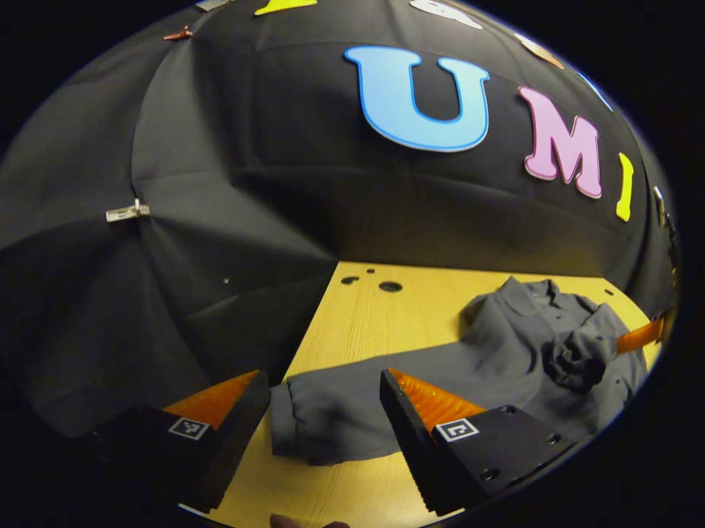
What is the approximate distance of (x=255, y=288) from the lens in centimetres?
56.7

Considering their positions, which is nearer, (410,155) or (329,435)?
(329,435)

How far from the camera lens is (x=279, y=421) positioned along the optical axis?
0.582 ft

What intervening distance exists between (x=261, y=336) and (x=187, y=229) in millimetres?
369

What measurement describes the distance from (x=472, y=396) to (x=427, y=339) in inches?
5.50

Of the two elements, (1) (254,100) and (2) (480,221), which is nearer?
(1) (254,100)

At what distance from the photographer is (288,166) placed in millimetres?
478

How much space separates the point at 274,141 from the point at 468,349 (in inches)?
23.20

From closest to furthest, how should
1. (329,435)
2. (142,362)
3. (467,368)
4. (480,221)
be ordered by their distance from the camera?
(329,435)
(467,368)
(142,362)
(480,221)

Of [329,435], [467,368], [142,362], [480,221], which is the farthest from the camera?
[480,221]

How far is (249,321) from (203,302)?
0.13 metres

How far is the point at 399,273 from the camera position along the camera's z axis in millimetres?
589

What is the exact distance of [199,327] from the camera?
0.48m

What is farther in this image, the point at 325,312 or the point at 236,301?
the point at 236,301

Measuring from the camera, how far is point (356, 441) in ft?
0.53

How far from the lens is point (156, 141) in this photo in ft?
1.08

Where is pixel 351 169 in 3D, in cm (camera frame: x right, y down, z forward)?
(0.2, -23.8, 48.0)

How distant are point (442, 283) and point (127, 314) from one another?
738mm

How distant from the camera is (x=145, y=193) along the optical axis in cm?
35.2

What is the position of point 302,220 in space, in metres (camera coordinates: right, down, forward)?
(-0.126, -0.126, 0.575)

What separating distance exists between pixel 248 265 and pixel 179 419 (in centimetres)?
53.4

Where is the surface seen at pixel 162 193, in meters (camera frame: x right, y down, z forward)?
(-0.423, -0.189, 0.381)

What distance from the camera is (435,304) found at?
0.45 metres
